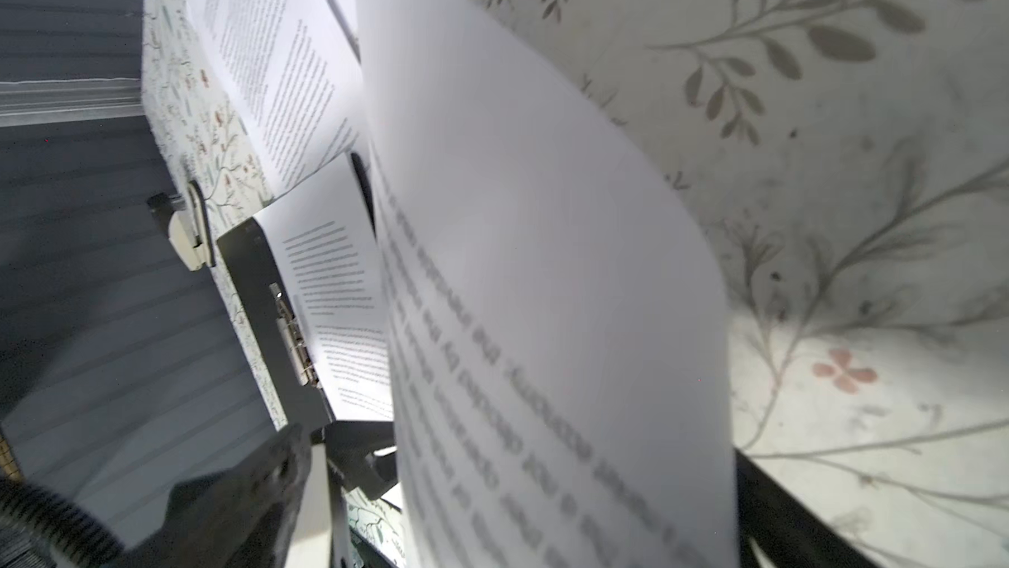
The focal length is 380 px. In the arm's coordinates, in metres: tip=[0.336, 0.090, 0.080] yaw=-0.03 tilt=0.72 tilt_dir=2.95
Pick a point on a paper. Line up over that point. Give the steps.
Paper: pixel (281, 60)
Going straight down, the gripper lands at: (616, 317)
Gap right in the picture ≈ -0.258 m
Gap up in the picture ≈ 0.091 m
Picture right, in the arm's axes = (cos(yaw), sin(yaw)) = (cos(-0.03), sin(-0.03)) = (1.000, -0.030)
Picture up, in the arm's axes = (-sin(yaw), cos(yaw)) = (0.030, 1.000)
Move = gap right × picture right + gap up × picture up = -0.258 × (1.000, -0.030) + 0.091 × (0.030, 1.000) = (-0.255, 0.099) m
New position = tip + move = (0.336, 0.090) + (-0.255, 0.099) = (0.081, 0.189) m
Length of the move = √((-0.255)² + 0.099²) = 0.274 m
Already lined up (within 0.02 m)? 0.274 ≥ 0.02, so no
